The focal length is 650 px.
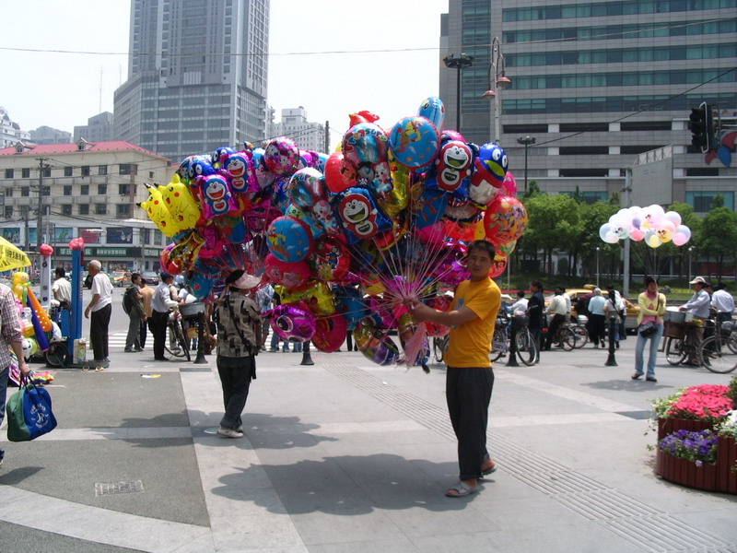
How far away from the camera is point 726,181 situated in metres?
65.3

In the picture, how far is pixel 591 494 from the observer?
5.50 meters

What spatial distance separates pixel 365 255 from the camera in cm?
574

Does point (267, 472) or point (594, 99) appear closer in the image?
point (267, 472)

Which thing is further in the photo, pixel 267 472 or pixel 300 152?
pixel 300 152

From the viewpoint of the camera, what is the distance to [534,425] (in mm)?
7930

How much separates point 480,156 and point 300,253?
1.71 m

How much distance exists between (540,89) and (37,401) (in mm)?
73984

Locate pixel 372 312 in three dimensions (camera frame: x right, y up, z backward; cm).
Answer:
(4, -33, -598)

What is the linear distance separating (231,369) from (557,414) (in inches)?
170

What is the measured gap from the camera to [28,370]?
231 inches

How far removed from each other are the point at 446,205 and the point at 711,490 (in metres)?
3.33

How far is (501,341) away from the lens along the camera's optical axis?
13.8 meters

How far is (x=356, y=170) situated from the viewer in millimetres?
5348

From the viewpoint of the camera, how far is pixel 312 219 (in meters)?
5.62

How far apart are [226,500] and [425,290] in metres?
2.37

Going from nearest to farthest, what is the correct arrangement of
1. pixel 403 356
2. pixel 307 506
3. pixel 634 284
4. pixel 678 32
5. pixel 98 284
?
pixel 307 506
pixel 403 356
pixel 98 284
pixel 634 284
pixel 678 32

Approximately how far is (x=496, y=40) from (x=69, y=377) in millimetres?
14201

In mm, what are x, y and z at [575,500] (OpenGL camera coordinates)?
(1695, -1830, -5344)

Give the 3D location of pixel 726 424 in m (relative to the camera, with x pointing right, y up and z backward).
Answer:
(3.02, -1.25, -5.51)

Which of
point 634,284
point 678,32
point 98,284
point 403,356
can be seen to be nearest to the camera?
point 403,356

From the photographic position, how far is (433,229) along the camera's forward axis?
555cm

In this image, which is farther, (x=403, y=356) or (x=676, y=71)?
(x=676, y=71)
